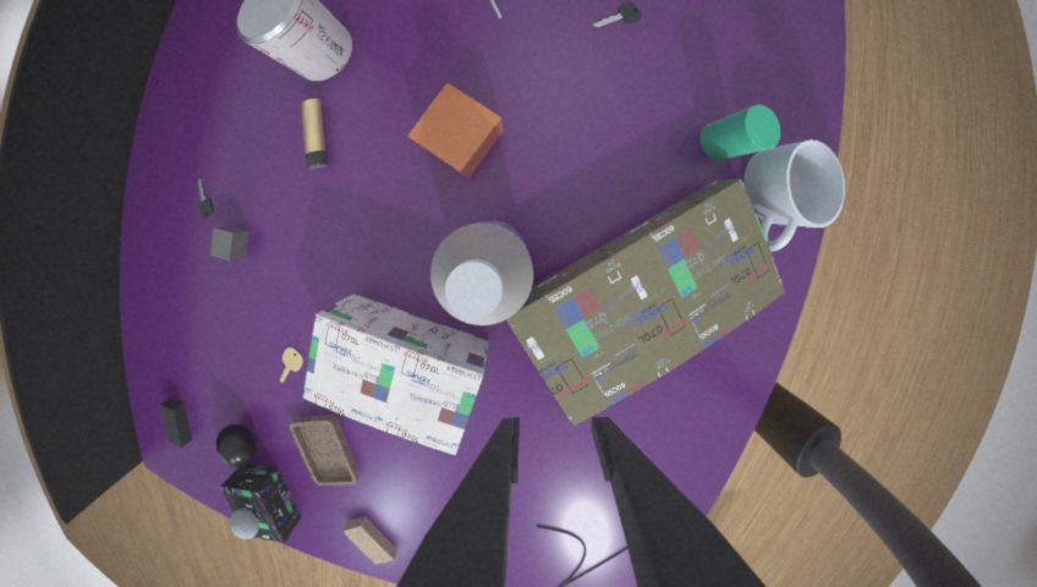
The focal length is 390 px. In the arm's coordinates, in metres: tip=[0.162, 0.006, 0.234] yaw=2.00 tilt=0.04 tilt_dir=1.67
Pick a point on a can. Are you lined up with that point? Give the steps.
Can: at (296, 36)
Where the gripper would land: (527, 285)
Offset right in the picture ≈ -0.191 m
Offset up in the picture ≈ 0.224 m
Picture right, in the arm's axes = (cos(yaw), sin(yaw)) = (cos(2.00), sin(2.00)) = (-0.416, 0.909)
Picture up, in the arm's axes = (-sin(yaw), cos(yaw)) = (-0.909, -0.416)
Move = offset right * picture right + offset up * picture up = -0.191 * (-0.416, 0.909) + 0.224 * (-0.909, -0.416) = (-0.124, -0.267) m
New position = tip + move = (0.162, 0.006) + (-0.124, -0.267) = (0.038, -0.261) m
Length of the move = sqrt((-0.124)^2 + (-0.267)^2) = 0.294 m
Lined up (within 0.02 m)? 0.294 >= 0.02, so no
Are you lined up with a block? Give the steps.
Block: at (457, 130)
Where the gripper would land: (527, 285)
Offset right in the picture ≈ -0.059 m
Offset up in the picture ≈ 0.137 m
Picture right, in the arm's axes = (cos(yaw), sin(yaw)) = (cos(2.00), sin(2.00)) = (-0.416, 0.909)
Picture up, in the arm's axes = (-sin(yaw), cos(yaw)) = (-0.909, -0.416)
Move = offset right * picture right + offset up * picture up = -0.059 * (-0.416, 0.909) + 0.137 * (-0.909, -0.416) = (-0.100, -0.111) m
New position = tip + move = (0.162, 0.006) + (-0.100, -0.111) = (0.062, -0.105) m
Length of the move = sqrt((-0.100)^2 + (-0.111)^2) = 0.149 m
Lined up (within 0.02 m)? 0.149 >= 0.02, so no
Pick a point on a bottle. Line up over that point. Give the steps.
Bottle: at (478, 278)
Where the gripper would land: (527, 285)
Offset right in the picture ≈ -0.032 m
Offset up in the picture ≈ 0.034 m
Picture right, in the arm's axes = (cos(yaw), sin(yaw)) = (cos(2.00), sin(2.00)) = (-0.416, 0.909)
Picture up, in the arm's axes = (-sin(yaw), cos(yaw)) = (-0.909, -0.416)
Move = offset right * picture right + offset up * picture up = -0.032 * (-0.416, 0.909) + 0.034 * (-0.909, -0.416) = (-0.018, -0.043) m
New position = tip + move = (0.162, 0.006) + (-0.018, -0.043) = (0.144, -0.037) m
Length of the move = sqrt((-0.018)^2 + (-0.043)^2) = 0.047 m
Already lined up (within 0.02 m)? 0.047 >= 0.02, so no
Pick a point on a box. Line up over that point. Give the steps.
Box: at (648, 300)
Where the gripper would land: (527, 285)
Offset right in the picture ≈ 0.101 m
Offset up in the picture ≈ -0.002 m
Picture right, in the arm's axes = (cos(yaw), sin(yaw)) = (cos(2.00), sin(2.00)) = (-0.416, 0.909)
Picture up, in the arm's axes = (-sin(yaw), cos(yaw)) = (-0.909, -0.416)
Move = offset right * picture right + offset up * picture up = 0.101 * (-0.416, 0.909) + (-0.002) * (-0.909, -0.416) = (-0.040, 0.093) m
New position = tip + move = (0.162, 0.006) + (-0.040, 0.093) = (0.122, 0.099) m
Length of the move = sqrt((-0.040)^2 + 0.093^2) = 0.101 m
Already lined up (within 0.02 m)? 0.101 >= 0.02, so no
